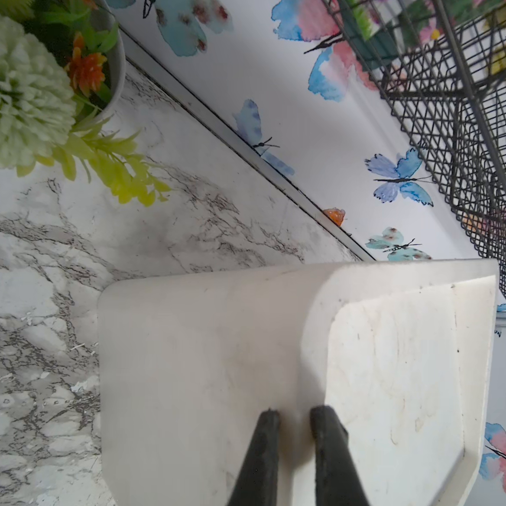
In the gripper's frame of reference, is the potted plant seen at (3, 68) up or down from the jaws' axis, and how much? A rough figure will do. 10 cm up
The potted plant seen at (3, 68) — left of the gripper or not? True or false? True
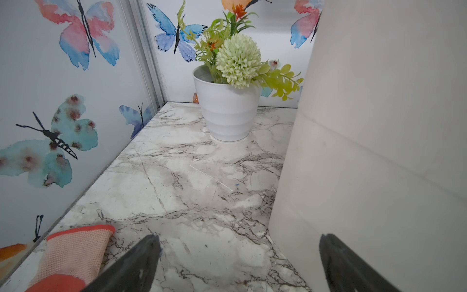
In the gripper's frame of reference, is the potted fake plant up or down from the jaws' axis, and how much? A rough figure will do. 7 cm up
